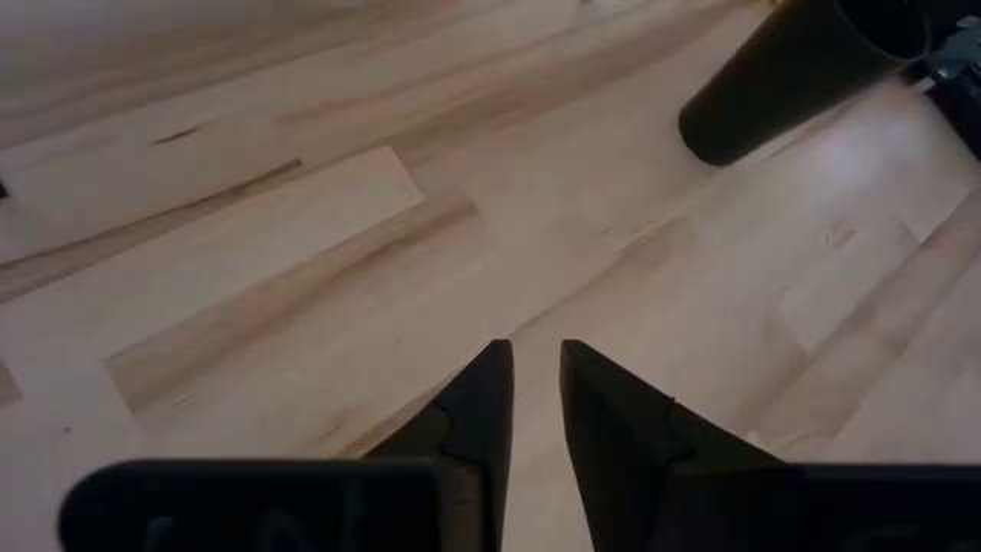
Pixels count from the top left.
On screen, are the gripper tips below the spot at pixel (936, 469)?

no

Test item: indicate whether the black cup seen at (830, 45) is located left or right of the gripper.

right

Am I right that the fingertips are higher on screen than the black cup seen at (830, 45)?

no

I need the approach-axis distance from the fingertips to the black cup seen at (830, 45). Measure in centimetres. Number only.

20

